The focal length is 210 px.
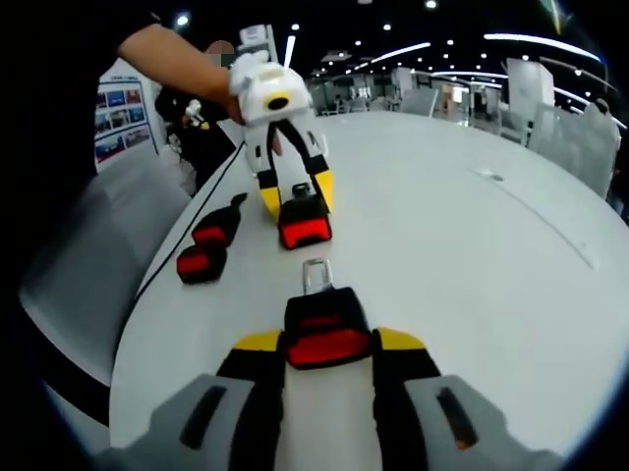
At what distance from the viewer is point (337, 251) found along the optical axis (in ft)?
0.637

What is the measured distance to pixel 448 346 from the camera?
0.338ft

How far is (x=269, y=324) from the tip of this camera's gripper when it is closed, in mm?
46

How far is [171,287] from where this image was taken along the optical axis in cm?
19.0

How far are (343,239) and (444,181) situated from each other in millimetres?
213

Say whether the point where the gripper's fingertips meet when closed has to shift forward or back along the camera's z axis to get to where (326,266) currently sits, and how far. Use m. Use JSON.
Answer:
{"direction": "forward", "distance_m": 0.052}

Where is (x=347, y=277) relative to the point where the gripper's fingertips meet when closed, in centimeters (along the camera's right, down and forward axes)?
(1.7, -3.2, 4.2)

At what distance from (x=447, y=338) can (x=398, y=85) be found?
691.7 centimetres

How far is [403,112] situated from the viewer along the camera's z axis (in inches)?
53.22

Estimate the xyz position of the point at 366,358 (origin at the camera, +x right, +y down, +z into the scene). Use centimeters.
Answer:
(2.7, 7.3, 11.1)

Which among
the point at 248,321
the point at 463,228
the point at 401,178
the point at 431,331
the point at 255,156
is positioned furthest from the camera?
the point at 401,178

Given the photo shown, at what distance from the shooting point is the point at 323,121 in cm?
114.7

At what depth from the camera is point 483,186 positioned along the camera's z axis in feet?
0.833

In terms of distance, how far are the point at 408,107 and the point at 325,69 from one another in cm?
557.4

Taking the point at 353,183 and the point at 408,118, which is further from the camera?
the point at 408,118

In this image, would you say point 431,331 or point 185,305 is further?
point 185,305

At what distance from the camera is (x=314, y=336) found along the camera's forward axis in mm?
102

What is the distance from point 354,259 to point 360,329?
3.36 inches

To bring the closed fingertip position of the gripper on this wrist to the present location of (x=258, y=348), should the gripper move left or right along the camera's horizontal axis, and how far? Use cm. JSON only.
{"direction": "left", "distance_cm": 3.3}

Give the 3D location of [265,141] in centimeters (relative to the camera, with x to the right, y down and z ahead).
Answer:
(-6.4, -11.3, 21.1)

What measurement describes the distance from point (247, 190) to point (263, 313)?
11.00 inches

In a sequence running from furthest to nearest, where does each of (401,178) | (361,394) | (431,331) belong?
(401,178)
(431,331)
(361,394)

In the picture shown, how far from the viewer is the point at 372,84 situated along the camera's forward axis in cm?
481.0

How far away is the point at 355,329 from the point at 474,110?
656.4 centimetres

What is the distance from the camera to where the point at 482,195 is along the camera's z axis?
233 millimetres

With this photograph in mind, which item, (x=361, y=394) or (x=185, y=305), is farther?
(x=185, y=305)

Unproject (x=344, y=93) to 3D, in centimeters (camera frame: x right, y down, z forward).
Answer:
(67.9, -442.0, 506.4)
